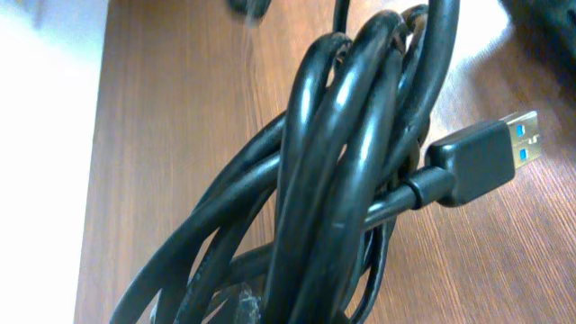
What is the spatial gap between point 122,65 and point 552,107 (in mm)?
750

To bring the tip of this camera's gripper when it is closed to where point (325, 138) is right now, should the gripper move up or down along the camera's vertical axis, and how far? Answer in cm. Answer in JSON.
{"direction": "up", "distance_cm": 3.9}

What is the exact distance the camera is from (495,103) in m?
0.29

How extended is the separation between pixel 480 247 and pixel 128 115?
2.029ft

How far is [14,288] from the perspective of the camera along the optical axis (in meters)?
0.44

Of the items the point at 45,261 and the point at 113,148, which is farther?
the point at 113,148

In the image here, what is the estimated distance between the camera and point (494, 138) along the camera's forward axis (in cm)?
9.2

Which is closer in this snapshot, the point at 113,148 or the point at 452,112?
the point at 452,112

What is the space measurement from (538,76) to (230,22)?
449 millimetres

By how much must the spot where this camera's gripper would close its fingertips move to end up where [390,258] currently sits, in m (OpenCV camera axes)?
(0.104, 0.063, 0.198)

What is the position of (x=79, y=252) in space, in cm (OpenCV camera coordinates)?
(-38.7, 16.7, 53.6)

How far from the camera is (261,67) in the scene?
449 mm

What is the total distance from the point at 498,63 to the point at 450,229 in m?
0.18

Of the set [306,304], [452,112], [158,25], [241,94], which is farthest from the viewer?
[158,25]

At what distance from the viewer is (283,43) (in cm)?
44.2

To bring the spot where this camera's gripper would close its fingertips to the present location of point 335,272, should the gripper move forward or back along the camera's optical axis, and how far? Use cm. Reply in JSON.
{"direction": "back", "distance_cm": 3.7}

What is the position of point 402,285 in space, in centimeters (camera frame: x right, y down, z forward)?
(11.1, 11.9, 28.1)

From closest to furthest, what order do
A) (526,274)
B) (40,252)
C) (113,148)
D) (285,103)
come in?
(526,274) → (285,103) → (40,252) → (113,148)

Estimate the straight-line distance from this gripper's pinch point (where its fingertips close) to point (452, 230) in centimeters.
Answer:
24.0

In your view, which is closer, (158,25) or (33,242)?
(33,242)

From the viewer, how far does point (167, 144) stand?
50.3 cm

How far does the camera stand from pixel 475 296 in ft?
0.83

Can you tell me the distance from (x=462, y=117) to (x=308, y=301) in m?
0.30

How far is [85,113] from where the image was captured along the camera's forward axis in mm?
632

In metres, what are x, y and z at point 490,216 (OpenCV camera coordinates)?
(0.184, 0.049, 0.264)

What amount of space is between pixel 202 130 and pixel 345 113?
441 mm

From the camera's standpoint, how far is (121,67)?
0.66m
